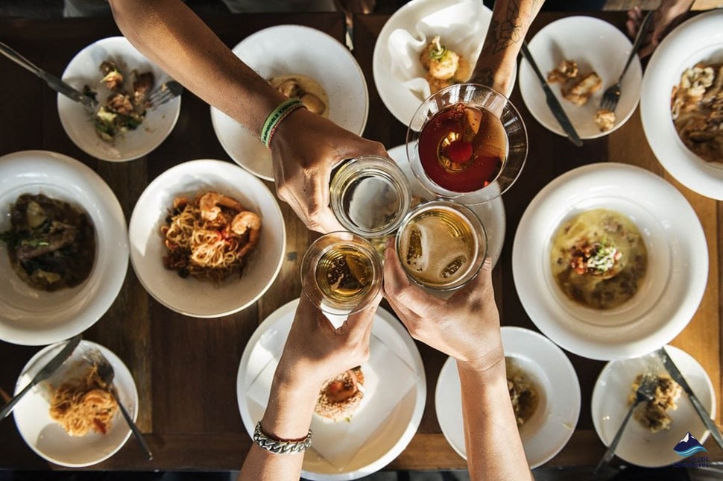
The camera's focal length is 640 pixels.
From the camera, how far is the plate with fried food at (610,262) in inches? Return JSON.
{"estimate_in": 34.4}

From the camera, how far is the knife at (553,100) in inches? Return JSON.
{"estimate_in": 34.8}

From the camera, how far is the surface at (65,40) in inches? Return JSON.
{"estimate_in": 36.7}

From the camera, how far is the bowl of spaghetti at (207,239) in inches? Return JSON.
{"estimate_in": 34.4}

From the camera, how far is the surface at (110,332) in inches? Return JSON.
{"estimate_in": 36.3}

